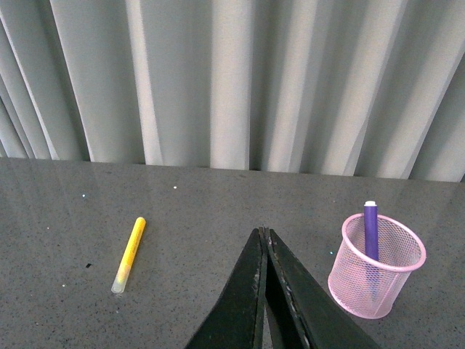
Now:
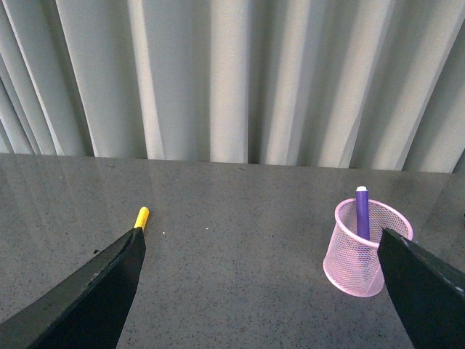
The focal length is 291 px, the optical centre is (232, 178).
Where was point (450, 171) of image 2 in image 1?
[459, 180]
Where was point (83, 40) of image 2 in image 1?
[79, 41]
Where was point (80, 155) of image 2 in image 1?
[75, 159]
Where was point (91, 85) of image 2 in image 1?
[87, 88]
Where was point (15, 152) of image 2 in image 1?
[8, 156]
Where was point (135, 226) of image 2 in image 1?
[130, 238]
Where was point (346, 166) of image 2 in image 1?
[351, 174]
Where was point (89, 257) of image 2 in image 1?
[81, 272]
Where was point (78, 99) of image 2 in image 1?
[74, 102]
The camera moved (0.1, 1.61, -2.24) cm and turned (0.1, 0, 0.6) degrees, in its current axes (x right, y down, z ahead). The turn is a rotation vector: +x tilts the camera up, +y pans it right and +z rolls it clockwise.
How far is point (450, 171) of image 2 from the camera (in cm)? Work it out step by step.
Match in image 1: (459, 180)
Lens distortion: small
Without the rotation = (459, 180) rotated by (-0.1, 0, -0.6) degrees = (459, 178)
Shift in x = 459 - 450 = 9 px, too small to triangulate
Depth ≈ 68.1 cm
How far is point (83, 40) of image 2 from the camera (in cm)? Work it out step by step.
Match in image 1: (79, 41)
Lens distortion: small
Without the rotation = (79, 41) rotated by (-0.1, 0, -0.6) degrees = (78, 43)
Shift in x = 78 - 83 = -5 px, too small to triangulate
Depth ≈ 52.0 cm
